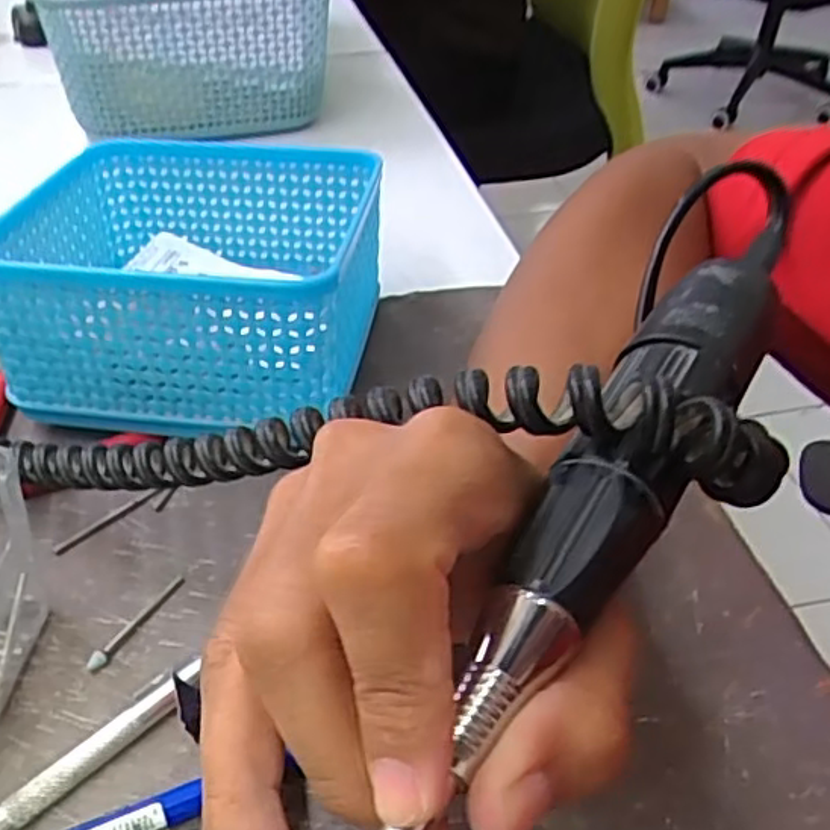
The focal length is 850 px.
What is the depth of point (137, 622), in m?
0.265
